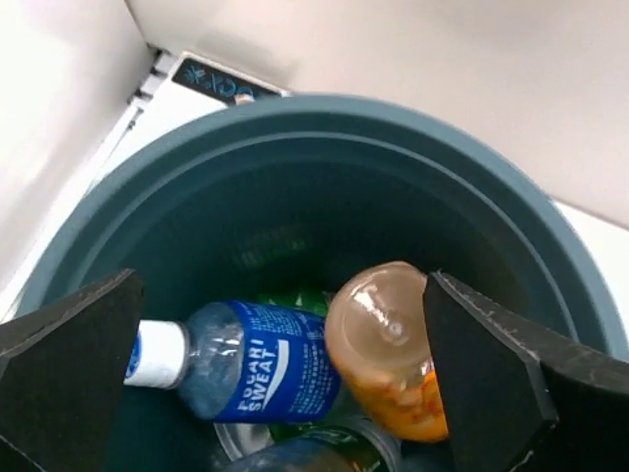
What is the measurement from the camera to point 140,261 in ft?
0.885

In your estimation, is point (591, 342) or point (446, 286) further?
point (591, 342)

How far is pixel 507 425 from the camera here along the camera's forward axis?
0.093 metres

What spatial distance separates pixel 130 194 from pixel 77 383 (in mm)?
153

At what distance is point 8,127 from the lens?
41.7 centimetres

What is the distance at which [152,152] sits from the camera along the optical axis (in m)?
0.245

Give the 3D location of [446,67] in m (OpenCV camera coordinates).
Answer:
(0.105, -0.134, 0.408)

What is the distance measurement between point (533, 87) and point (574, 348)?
0.346 metres

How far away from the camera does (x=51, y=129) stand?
1.500 feet

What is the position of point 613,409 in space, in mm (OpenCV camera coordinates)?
(36, 21, 62)

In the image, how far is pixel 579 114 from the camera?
1.293ft

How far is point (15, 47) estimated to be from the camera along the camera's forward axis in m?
0.395

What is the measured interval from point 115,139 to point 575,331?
17.34 inches

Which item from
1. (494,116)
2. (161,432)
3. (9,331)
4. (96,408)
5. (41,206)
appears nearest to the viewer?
(9,331)

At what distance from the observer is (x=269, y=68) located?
0.505m

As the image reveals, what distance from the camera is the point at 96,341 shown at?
0.384 ft

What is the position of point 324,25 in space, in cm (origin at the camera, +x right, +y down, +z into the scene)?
(0.8, -17.5, 42.4)

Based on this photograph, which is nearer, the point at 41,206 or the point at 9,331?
the point at 9,331

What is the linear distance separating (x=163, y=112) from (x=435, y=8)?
0.277 m

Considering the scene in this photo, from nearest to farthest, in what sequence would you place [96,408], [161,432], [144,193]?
[96,408] → [144,193] → [161,432]

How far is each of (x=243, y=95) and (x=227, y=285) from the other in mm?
247

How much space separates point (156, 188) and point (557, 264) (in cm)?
19.3

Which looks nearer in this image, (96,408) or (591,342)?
(96,408)
